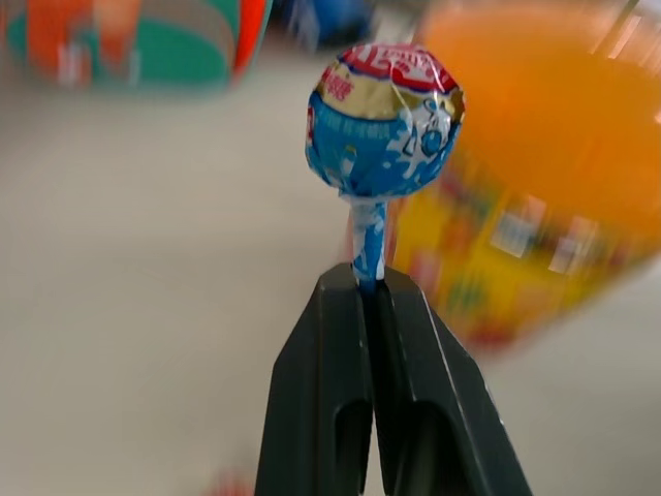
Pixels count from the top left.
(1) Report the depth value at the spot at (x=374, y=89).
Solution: 0.074 m
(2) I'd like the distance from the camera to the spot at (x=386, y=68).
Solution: 0.075 m
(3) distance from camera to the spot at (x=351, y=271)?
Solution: 0.084 m
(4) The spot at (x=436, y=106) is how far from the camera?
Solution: 0.075 m
